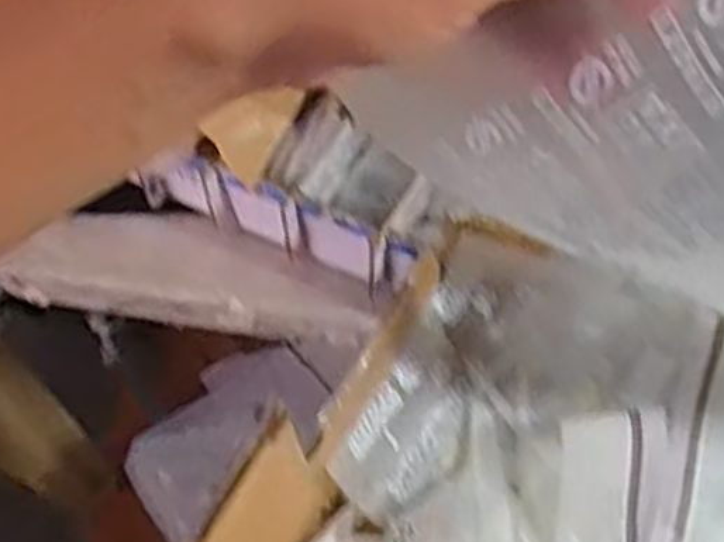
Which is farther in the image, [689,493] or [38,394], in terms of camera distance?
[38,394]

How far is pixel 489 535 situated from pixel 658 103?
22.5 cm

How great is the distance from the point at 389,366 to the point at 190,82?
8.26 inches

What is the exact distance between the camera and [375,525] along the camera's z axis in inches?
17.70

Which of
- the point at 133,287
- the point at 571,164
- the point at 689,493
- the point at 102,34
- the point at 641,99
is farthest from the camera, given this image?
the point at 133,287

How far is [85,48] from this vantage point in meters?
0.262

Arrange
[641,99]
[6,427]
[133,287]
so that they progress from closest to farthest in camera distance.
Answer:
[641,99] < [133,287] < [6,427]

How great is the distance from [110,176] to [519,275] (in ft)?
0.767

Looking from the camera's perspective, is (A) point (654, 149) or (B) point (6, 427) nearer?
(A) point (654, 149)

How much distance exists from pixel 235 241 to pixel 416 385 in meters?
0.278

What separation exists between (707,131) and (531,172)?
0.065 metres

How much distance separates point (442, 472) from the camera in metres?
0.464

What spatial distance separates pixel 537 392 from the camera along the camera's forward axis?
0.492 m

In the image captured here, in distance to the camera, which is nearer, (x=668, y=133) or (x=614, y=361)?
(x=668, y=133)

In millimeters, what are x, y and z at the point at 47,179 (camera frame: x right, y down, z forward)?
(-96, -28, 293)

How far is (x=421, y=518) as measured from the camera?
1.478ft

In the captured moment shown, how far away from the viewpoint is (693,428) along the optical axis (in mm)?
453

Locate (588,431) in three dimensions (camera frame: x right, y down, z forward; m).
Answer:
(0.104, 0.074, 0.444)

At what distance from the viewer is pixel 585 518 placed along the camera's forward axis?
0.434 m

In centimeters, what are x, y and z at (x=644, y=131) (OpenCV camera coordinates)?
(9.1, -4.5, 31.0)

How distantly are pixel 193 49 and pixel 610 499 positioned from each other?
28.1 cm

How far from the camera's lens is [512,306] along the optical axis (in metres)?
0.486

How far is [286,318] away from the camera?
69.4 centimetres
